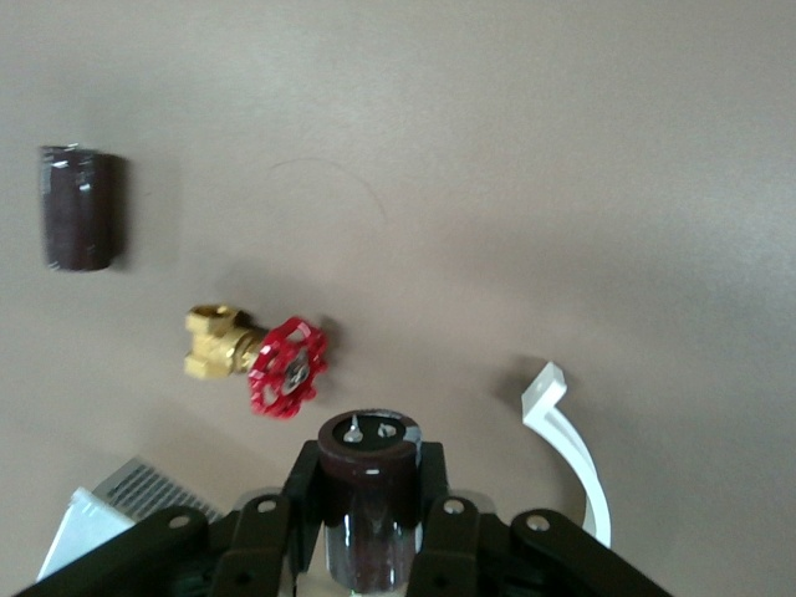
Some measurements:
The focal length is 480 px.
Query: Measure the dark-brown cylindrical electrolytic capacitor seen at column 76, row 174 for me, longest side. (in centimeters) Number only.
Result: 6.2
